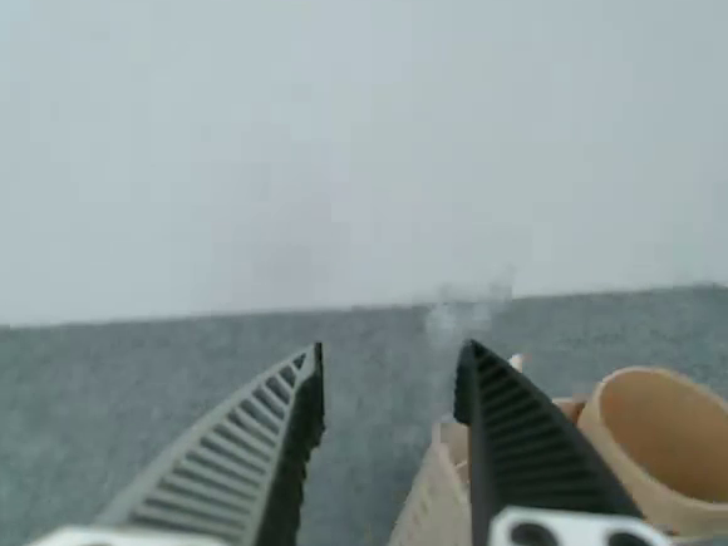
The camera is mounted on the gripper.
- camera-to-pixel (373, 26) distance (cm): 38.5
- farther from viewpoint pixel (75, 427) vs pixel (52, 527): pixel (75, 427)
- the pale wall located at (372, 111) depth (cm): 42.4
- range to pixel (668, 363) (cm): 56.8
